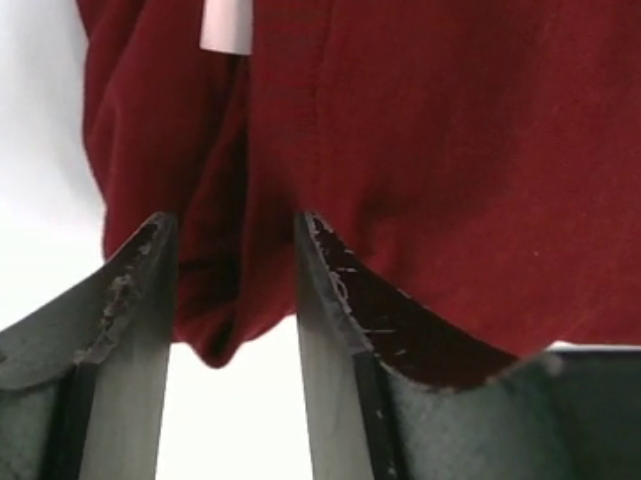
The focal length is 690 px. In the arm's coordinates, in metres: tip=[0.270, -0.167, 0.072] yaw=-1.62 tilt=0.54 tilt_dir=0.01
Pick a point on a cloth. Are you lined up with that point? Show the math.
Cloth: pixel (520, 73)
Where the gripper would land: (235, 191)
Error right in the picture ≈ 0.071 m
Error up in the picture ≈ 0.025 m
Picture right, in the arm's axes = (cos(yaw), sin(yaw)) = (cos(-1.62), sin(-1.62)) = (-0.049, -0.999)
Picture up, in the arm's axes = (-sin(yaw), cos(yaw)) = (0.999, -0.049)
Move = error right × picture right + error up × picture up = 0.071 × (-0.049, -0.999) + 0.025 × (0.999, -0.049) = (0.021, -0.072) m
New position = tip + move = (0.270, -0.167) + (0.021, -0.072) = (0.291, -0.239) m
Distance to move = √(0.021² + (-0.072)²) = 0.075 m
Lined up (within 0.02 m)? 0.075 ≥ 0.02, so no
